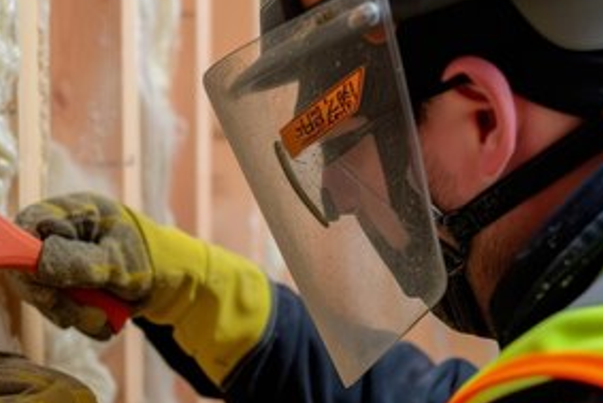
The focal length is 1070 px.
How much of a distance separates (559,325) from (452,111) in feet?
0.80

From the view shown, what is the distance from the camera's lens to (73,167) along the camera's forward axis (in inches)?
54.6

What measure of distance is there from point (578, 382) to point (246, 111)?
454 mm

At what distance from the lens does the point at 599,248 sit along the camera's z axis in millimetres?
793

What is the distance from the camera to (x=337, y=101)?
90 centimetres

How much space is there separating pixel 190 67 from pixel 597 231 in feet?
3.34

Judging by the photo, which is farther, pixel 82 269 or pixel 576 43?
pixel 82 269

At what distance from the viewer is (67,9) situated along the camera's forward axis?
1382mm

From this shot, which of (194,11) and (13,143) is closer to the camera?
(13,143)

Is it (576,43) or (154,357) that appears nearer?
(576,43)

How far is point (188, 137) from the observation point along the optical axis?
67.1 inches

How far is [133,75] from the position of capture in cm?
139

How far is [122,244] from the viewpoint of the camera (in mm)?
1170

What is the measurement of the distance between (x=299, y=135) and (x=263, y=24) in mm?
113

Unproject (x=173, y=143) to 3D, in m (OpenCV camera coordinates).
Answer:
(-0.20, -0.09, 1.68)

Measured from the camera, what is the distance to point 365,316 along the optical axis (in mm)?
976

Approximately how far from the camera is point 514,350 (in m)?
0.70

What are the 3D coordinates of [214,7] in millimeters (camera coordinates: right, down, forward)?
(-154, -339, 1905)

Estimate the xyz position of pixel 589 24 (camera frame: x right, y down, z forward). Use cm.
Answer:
(22, -13, 84)

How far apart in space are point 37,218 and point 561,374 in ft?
2.07

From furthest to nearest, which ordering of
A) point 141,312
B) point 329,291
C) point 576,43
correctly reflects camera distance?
point 141,312 → point 329,291 → point 576,43

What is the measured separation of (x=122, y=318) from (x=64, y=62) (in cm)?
38

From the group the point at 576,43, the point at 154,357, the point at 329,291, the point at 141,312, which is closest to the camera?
the point at 576,43
